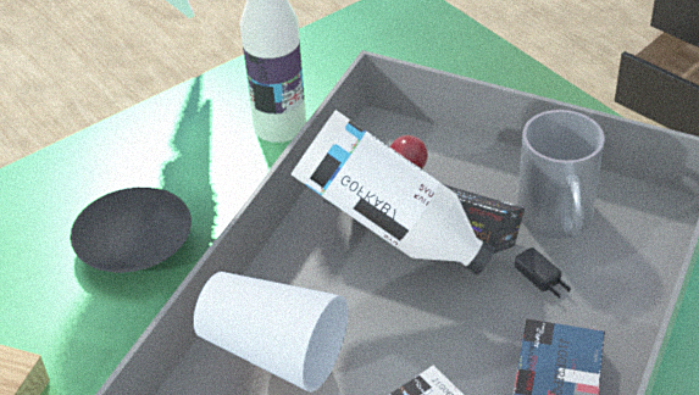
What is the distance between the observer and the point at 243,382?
1009mm

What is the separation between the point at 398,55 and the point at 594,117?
29.3 cm

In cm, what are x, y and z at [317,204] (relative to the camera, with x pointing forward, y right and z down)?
(116.8, -3.2, 0.7)

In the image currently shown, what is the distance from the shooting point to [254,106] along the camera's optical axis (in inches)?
48.17

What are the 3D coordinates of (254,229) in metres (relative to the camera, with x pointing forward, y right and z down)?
(1.096, -0.091, 0.031)

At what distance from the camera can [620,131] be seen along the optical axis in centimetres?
114.2

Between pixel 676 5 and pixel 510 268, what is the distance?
1.239 metres

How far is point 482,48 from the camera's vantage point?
1353mm

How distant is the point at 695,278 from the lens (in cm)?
107.7

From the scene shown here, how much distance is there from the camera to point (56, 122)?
2.512 meters

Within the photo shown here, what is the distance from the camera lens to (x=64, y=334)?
1.062 metres

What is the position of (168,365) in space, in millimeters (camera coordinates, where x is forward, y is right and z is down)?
(1011, -159, 148)

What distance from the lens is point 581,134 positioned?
3.643 feet

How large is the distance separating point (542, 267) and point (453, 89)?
0.786ft

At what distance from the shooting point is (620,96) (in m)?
2.247
